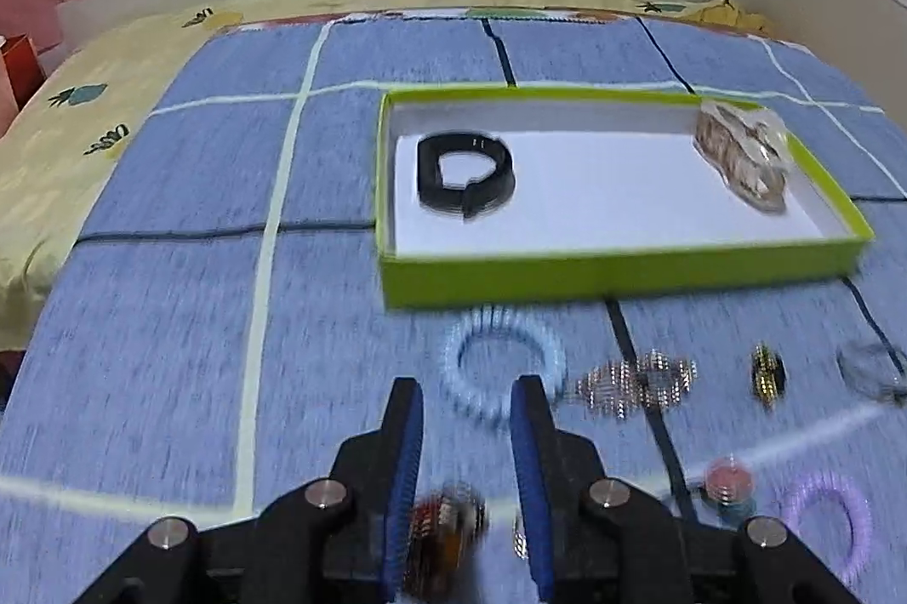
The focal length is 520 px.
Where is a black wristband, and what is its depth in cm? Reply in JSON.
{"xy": [487, 192], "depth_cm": 27.3}
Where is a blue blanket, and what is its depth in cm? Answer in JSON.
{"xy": [195, 373], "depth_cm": 20.1}
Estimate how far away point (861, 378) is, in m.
0.204
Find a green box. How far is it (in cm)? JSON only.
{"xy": [610, 273], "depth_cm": 22.4}
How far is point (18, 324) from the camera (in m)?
0.630
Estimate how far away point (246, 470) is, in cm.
17.3
